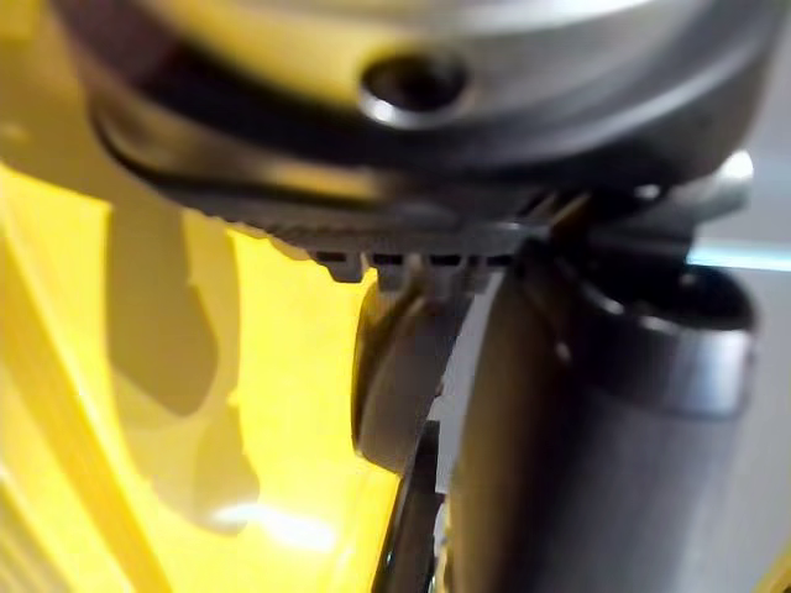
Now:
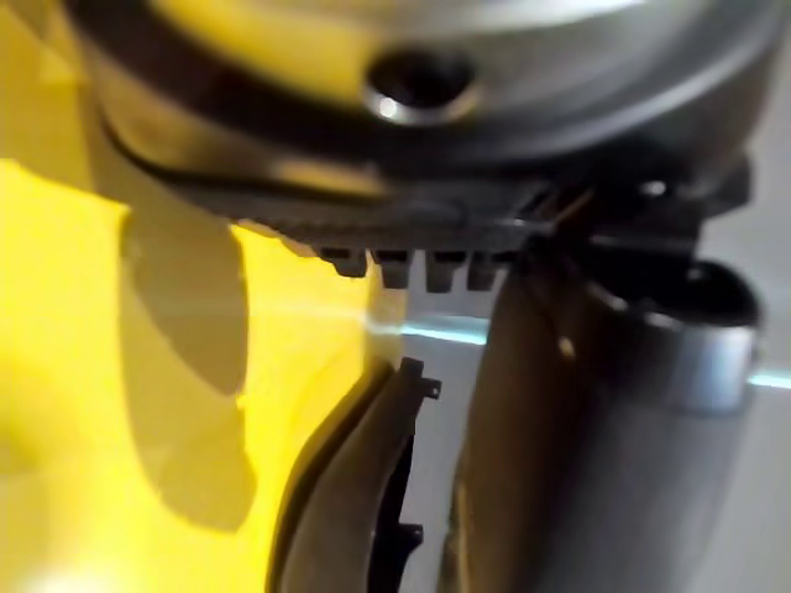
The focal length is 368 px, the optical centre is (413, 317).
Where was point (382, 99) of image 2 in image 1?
moved
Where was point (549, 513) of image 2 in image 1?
on the gripper
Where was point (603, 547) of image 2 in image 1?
on the gripper
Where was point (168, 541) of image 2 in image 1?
[283, 308]
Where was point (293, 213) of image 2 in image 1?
on the gripper
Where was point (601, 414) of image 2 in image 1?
on the gripper
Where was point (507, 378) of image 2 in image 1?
on the gripper
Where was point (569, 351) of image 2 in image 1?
on the gripper
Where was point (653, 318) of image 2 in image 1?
on the gripper
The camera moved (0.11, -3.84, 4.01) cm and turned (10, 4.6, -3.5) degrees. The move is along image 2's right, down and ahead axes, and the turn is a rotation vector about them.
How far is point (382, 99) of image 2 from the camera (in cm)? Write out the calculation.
Same point in image 1: it moved, so can't triangulate
Depth ≈ 4.8 cm
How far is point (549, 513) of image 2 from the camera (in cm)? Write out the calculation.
Same point in image 1: it moves with the camera, so can't triangulate
Depth ≈ 5.0 cm
